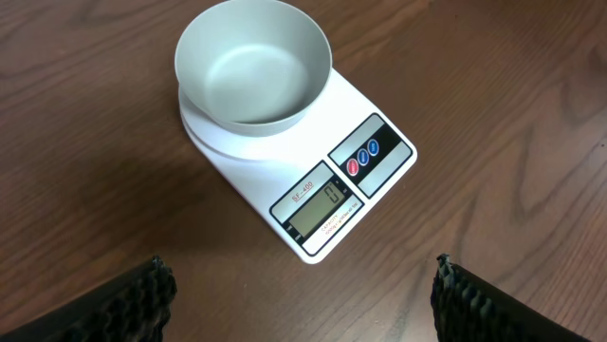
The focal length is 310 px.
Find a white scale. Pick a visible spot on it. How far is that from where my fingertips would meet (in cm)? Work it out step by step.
Where the fingertips would meet: pixel (302, 280), depth ≈ 9.5 cm
White scale: pixel (313, 174), depth ≈ 27.5 cm
Forward = object depth - fingertip depth = 27.5 - 9.5 = 18.0 cm
Right of the fingertips ≈ 0.8 cm
Down from the fingertips ≈ -3.1 cm
Total distance = √(forward² + right² + down²) = √(18.0² + 0.8² + (-3.1)²) = 18.3 cm
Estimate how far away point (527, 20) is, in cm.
38.7
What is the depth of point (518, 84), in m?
0.353
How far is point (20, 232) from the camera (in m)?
0.260
